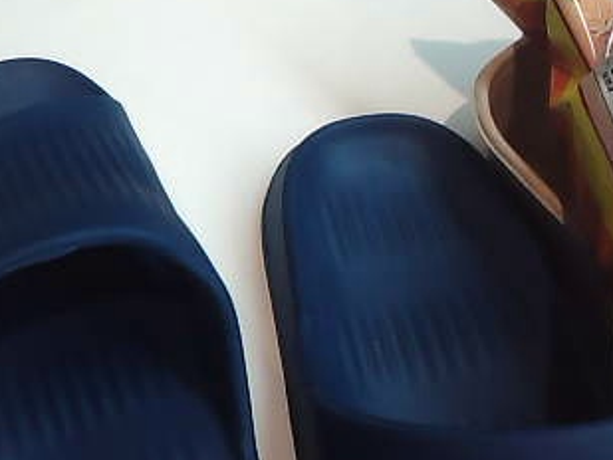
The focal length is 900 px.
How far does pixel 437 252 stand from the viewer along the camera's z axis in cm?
31.7

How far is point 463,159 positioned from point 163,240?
0.436 ft

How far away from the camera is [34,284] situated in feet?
0.984

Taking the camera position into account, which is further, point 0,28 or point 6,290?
point 0,28

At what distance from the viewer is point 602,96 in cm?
28.5

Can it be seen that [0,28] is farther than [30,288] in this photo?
Yes

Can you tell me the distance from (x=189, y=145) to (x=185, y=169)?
13mm

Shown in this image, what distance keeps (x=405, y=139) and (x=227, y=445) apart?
0.135m

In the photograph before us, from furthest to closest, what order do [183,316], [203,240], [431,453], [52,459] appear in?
[203,240] > [183,316] > [52,459] > [431,453]

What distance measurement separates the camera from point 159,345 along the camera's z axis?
0.938 feet

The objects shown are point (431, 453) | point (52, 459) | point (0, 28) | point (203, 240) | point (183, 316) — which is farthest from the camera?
point (0, 28)

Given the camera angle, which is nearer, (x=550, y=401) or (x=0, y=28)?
(x=550, y=401)

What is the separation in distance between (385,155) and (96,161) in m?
0.112

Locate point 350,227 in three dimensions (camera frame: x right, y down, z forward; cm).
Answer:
(1.5, -0.1, 31.8)

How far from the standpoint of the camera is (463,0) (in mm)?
429

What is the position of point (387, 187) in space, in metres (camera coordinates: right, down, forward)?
(0.029, -0.015, 0.329)

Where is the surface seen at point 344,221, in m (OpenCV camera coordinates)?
(0.013, -0.003, 0.319)

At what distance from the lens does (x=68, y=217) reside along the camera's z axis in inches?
9.58

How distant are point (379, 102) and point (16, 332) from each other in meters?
0.183

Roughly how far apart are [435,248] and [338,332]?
0.048 metres

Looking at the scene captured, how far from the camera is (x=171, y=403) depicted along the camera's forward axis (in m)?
0.275

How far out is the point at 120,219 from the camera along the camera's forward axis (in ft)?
0.811

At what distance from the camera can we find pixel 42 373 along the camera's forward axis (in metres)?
0.280
